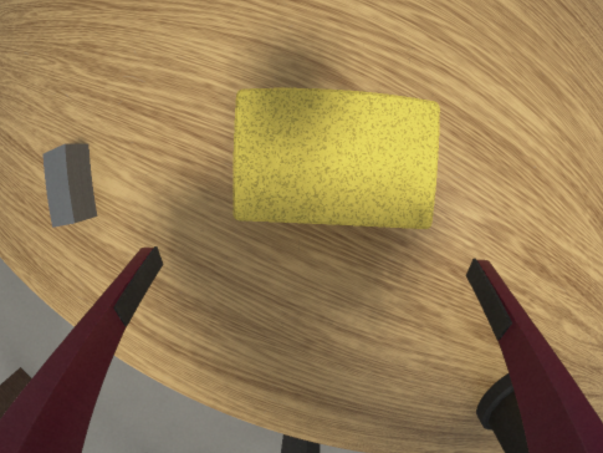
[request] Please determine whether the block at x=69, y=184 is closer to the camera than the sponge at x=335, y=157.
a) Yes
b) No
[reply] b) No
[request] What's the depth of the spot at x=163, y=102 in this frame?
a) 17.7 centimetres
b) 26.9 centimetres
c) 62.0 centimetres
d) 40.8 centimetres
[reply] a) 17.7 centimetres
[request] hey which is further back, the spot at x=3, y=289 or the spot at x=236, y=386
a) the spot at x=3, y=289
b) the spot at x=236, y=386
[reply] a) the spot at x=3, y=289
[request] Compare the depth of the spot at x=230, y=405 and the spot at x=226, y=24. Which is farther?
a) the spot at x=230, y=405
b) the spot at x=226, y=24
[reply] a) the spot at x=230, y=405
